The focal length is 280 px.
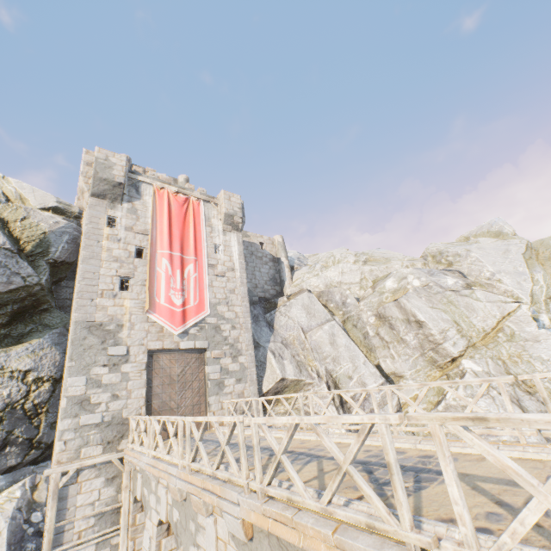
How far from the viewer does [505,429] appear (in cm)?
534

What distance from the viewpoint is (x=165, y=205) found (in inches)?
641

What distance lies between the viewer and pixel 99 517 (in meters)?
10.1

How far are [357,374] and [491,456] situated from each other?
16.9 metres

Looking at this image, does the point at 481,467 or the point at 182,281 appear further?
the point at 182,281

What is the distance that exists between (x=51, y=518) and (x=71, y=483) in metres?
0.98

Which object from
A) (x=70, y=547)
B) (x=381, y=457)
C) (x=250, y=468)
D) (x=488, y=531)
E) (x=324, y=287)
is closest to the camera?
(x=488, y=531)

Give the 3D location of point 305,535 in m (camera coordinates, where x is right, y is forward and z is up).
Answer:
(0.38, 3.51, -3.31)

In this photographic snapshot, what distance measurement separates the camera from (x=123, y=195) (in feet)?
49.1

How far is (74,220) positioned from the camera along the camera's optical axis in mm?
16578

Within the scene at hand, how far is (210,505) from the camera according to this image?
5805 mm

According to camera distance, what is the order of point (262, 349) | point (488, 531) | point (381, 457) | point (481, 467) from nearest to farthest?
point (488, 531)
point (481, 467)
point (381, 457)
point (262, 349)

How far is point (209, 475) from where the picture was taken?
6191 millimetres

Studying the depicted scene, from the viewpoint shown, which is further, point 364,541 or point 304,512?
point 304,512

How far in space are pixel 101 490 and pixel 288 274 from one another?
18078 millimetres

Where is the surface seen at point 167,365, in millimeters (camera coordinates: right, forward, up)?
(-5331, 13594, -4439)

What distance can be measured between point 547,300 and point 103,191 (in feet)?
88.5

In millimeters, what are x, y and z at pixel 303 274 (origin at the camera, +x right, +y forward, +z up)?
(2496, 24578, 115)

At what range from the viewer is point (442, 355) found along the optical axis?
17062 mm

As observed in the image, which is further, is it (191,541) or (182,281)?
(182,281)

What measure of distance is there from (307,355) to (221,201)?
1210 centimetres

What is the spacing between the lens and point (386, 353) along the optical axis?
19234mm

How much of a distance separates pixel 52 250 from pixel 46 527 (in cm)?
1119
